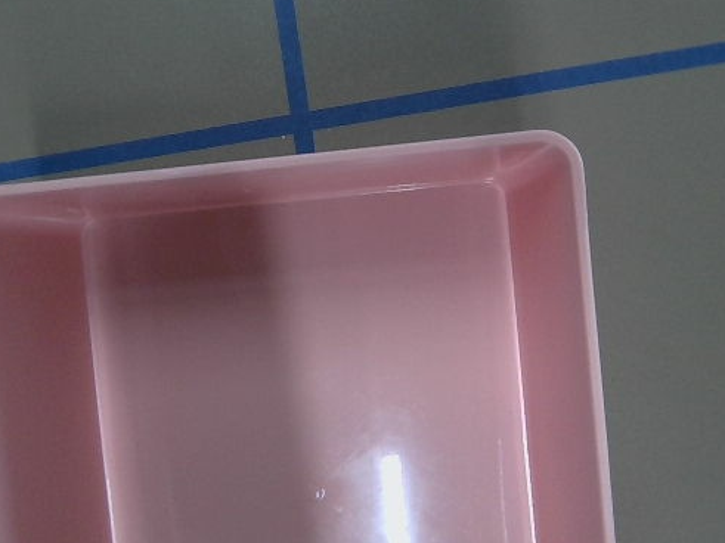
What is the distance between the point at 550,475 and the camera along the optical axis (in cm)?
32.8

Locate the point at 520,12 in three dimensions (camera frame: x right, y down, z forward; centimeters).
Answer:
(7.9, -13.0, 34.1)

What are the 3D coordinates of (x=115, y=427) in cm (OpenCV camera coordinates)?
(-13.2, 8.3, 36.5)

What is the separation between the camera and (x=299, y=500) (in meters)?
0.363

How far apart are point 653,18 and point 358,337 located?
0.713ft

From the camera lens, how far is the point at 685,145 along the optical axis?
13.50 inches

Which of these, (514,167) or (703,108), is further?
(703,108)

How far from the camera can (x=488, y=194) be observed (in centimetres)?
34.6

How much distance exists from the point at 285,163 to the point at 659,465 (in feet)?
0.822

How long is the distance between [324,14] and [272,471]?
240 millimetres

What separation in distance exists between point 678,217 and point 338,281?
0.569ft

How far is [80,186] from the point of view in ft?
0.840

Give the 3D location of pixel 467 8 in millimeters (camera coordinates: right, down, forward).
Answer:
(53, -133, 342)

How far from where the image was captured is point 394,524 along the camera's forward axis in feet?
1.187

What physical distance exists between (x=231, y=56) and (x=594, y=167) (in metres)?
0.194

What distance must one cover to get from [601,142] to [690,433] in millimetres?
154

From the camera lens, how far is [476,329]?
0.352 metres

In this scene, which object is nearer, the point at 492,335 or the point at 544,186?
the point at 544,186

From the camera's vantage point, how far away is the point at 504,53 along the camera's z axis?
343 millimetres

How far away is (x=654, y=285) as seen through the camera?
1.146ft

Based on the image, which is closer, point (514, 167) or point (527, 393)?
point (514, 167)
